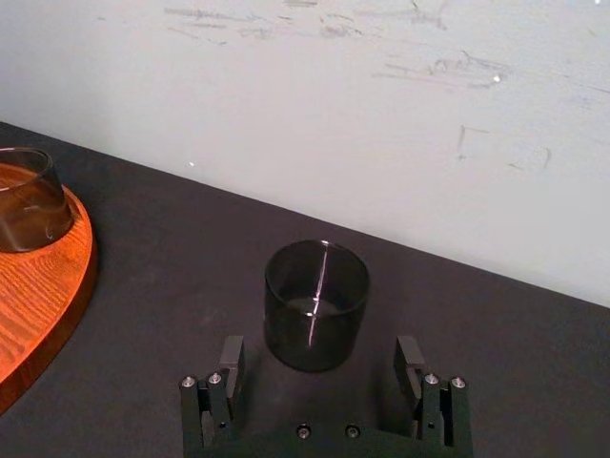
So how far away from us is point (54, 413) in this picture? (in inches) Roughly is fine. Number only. 8
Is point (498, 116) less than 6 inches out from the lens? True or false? False
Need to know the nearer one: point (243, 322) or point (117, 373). point (117, 373)
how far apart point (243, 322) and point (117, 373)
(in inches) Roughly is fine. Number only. 3
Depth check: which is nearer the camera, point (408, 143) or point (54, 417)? point (54, 417)
